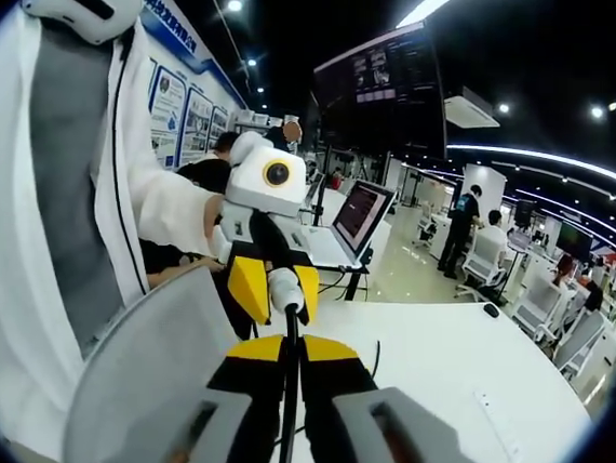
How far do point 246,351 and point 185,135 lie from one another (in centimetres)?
279.4

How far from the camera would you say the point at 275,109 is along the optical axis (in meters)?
4.47

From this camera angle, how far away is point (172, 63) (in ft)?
4.70

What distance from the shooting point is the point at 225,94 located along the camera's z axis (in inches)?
124.14

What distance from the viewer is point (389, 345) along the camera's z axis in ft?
1.80

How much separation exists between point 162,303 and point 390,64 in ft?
2.41

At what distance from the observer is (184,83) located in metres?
1.81

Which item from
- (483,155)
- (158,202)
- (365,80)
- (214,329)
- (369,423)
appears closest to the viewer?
(369,423)

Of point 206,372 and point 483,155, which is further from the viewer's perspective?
point 483,155

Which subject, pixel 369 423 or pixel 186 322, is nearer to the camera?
pixel 369 423

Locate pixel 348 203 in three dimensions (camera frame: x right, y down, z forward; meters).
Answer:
(0.161, -0.109, 0.892)

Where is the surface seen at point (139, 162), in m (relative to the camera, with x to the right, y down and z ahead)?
(-0.259, -0.109, 0.273)

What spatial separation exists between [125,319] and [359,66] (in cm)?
83.3

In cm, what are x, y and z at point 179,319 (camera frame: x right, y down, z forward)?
(-19.0, 13.1, 28.4)

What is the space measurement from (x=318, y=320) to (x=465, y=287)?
9.764 feet

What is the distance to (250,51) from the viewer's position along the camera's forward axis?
2.56m

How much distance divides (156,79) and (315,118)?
1.45 m

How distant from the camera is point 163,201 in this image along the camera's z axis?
276 mm

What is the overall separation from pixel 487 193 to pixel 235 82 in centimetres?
636.4

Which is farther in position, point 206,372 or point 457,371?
point 457,371

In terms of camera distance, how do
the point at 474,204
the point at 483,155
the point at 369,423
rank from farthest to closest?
the point at 483,155, the point at 474,204, the point at 369,423

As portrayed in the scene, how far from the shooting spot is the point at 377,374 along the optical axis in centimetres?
44.4

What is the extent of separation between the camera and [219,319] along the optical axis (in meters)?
0.39
